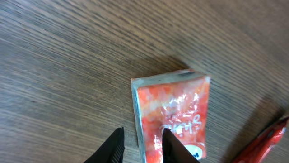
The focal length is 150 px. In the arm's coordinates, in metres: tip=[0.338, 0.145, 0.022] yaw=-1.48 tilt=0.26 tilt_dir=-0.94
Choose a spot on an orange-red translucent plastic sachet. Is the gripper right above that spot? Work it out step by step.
Orange-red translucent plastic sachet: pixel (176, 113)
Where the gripper would land: (142, 134)
Error right in the image ~ 0.022 m
Error up in the image ~ 0.013 m
Image right, in the arm's axes = (cos(yaw), sin(yaw)) = (cos(-1.48), sin(-1.48)) = (0.091, -0.996)
Image up, in the arm's axes = (-sin(yaw), cos(yaw)) = (0.996, 0.091)
Move = error right * image right + error up * image up = 0.022 * (0.091, -0.996) + 0.013 * (0.996, 0.091) = (0.015, -0.021) m
Target = tip + move = (0.338, 0.145) + (0.015, -0.021) = (0.353, 0.124) m
Distance to move = sqrt(0.015**2 + (-0.021)**2) = 0.026 m
Lined up (within 0.02 m)? 0.026 >= 0.02, so no
